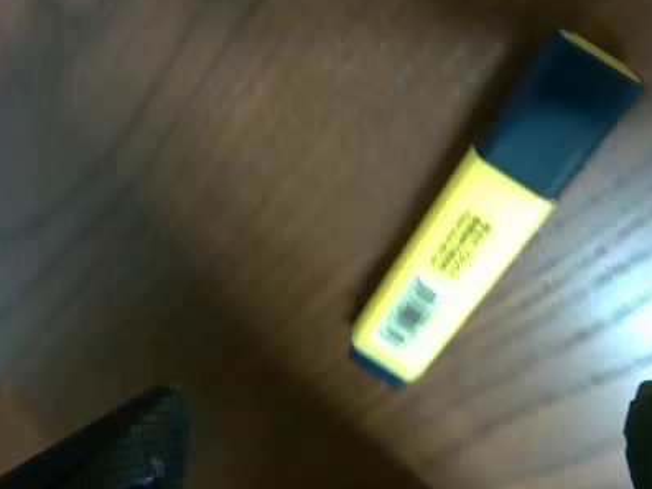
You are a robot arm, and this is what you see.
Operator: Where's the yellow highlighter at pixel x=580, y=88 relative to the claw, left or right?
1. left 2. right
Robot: 2
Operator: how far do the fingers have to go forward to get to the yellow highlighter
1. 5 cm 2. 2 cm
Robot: 1
